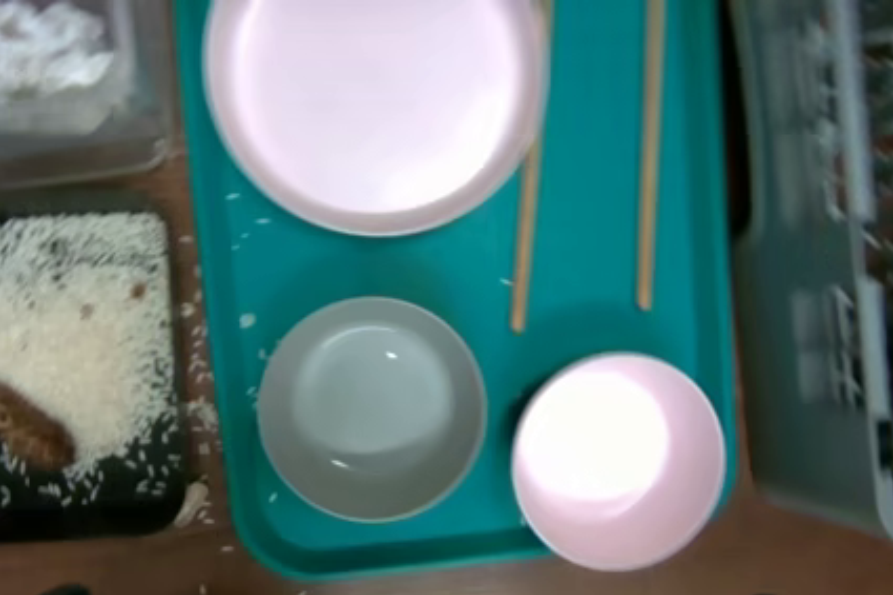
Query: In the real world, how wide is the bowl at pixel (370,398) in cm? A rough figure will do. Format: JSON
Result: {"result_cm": 12}
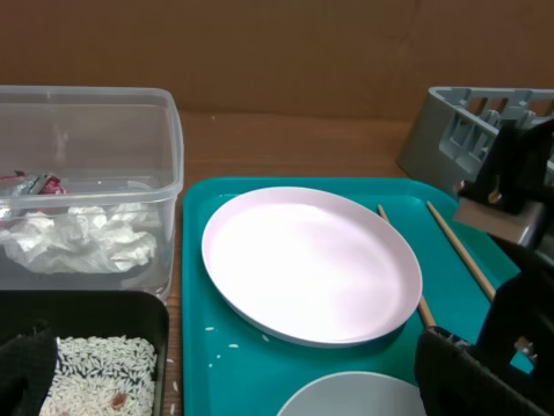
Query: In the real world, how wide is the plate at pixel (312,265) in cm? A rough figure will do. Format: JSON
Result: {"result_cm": 18}
